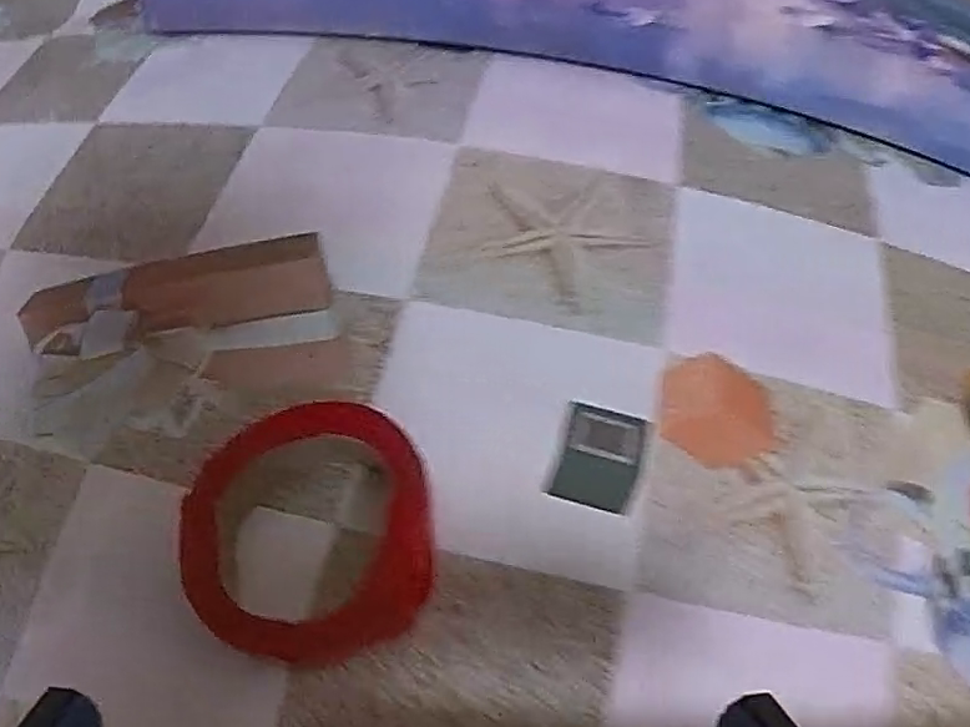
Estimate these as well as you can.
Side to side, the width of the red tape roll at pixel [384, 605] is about 5 centimetres.
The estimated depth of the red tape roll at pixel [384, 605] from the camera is 15 centimetres.
